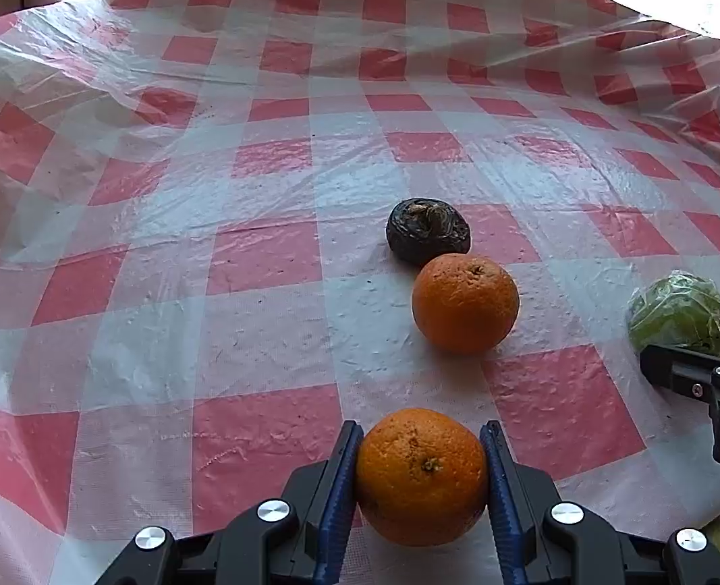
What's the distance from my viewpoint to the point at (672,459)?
approx. 12.0 cm
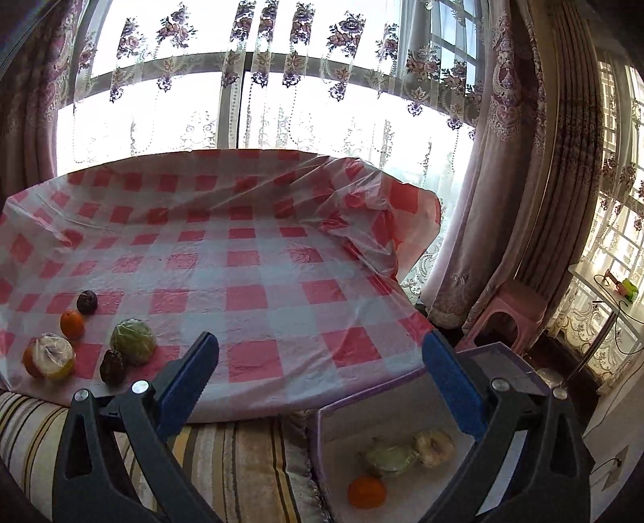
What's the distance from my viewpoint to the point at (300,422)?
approx. 23.5 cm
